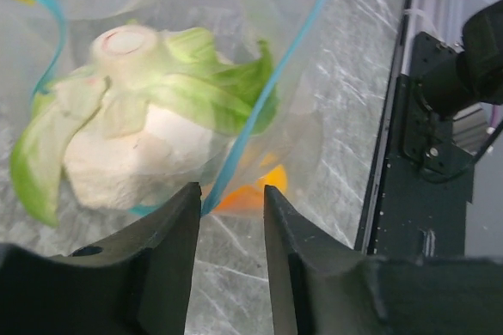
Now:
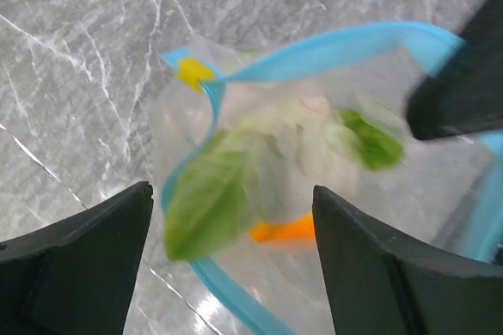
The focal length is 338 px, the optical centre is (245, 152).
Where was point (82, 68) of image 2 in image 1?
out of view
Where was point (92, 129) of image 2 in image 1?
out of view
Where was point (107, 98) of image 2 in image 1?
out of view
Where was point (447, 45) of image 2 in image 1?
moved
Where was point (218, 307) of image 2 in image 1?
out of view
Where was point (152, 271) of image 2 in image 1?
hidden
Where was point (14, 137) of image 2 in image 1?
out of view
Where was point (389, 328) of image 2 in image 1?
on the gripper
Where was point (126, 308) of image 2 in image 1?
on the gripper
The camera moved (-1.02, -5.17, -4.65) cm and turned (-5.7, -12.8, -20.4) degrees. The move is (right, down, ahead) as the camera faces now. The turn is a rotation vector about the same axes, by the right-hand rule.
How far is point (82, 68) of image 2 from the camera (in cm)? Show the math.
Same point in image 1: out of view, so can't triangulate
Depth by eye ≈ 33.6 cm
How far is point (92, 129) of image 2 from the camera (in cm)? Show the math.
Same point in image 1: out of view, so can't triangulate
Depth by eye ≈ 33.0 cm
